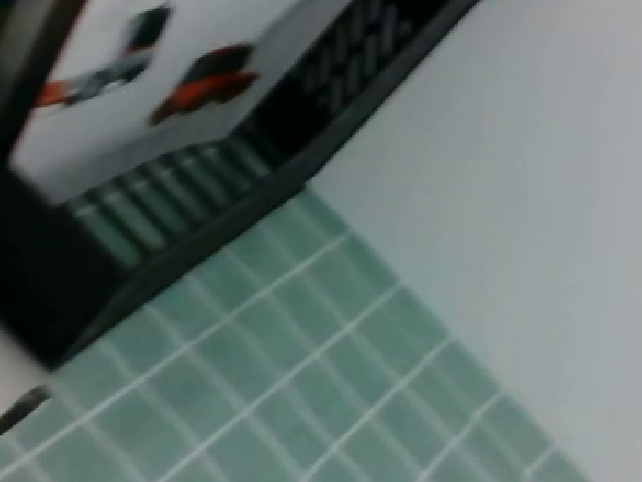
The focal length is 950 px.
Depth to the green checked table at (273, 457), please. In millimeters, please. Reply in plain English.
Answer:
Looking through the camera, the green checked table at (273, 457) is about 507 mm away.
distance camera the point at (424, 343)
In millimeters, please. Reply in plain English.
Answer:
Seen from the camera, the point at (424, 343) lies at a depth of 626 mm.
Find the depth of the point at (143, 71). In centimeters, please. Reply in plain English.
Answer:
The estimated depth of the point at (143, 71) from the camera is 43.3 cm.
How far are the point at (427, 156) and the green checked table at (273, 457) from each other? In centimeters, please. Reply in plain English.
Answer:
In the real scene, the point at (427, 156) and the green checked table at (273, 457) are separated by 22.3 cm, point to point.
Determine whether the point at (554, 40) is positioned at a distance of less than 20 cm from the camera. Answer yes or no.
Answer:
No.
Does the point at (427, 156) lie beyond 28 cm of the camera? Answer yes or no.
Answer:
Yes.
